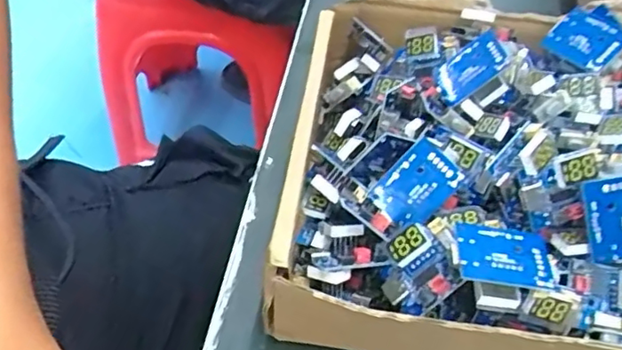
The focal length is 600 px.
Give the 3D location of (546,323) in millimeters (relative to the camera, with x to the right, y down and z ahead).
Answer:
(71, 45, 181)

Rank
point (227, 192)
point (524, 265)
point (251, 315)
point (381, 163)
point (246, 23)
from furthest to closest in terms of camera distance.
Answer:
point (246, 23), point (227, 192), point (251, 315), point (381, 163), point (524, 265)

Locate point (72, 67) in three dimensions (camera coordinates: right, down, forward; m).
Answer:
(-0.426, -0.191, 1.067)

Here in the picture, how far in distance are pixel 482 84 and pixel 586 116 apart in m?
0.038

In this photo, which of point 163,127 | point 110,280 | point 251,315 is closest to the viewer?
point 251,315

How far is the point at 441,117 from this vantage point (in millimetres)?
221

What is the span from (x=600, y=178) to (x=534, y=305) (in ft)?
0.154

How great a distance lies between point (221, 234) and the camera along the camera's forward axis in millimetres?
500

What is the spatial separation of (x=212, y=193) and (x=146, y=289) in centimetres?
10.5

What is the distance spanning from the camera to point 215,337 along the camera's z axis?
0.754ft

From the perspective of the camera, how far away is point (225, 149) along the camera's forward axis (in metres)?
0.573

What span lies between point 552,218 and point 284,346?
107 mm

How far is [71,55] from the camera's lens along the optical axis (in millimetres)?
1056

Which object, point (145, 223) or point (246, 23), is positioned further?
point (246, 23)

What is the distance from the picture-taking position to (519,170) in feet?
0.656

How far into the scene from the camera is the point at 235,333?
0.753 ft

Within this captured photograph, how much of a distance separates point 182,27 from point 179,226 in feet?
1.716

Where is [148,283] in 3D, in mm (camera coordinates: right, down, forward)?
(-127, 85, 467)

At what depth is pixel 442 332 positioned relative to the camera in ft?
0.599

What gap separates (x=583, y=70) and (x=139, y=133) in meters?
0.972

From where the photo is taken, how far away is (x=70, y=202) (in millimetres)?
479

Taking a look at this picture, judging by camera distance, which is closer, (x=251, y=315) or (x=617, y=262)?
(x=617, y=262)

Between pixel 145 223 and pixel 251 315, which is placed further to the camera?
pixel 145 223
